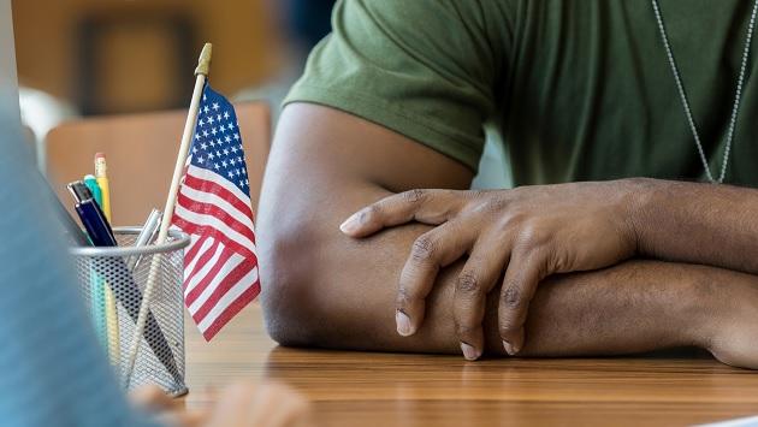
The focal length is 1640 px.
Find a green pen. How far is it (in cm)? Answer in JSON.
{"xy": [98, 280], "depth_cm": 106.3}
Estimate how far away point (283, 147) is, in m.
1.483
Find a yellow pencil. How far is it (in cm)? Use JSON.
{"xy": [107, 290], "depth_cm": 106.6}
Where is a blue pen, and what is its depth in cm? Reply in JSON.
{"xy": [120, 267], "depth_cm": 107.2}
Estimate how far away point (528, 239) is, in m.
1.257
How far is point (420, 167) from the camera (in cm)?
150.4
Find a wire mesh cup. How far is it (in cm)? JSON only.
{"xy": [124, 301], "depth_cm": 107.5}
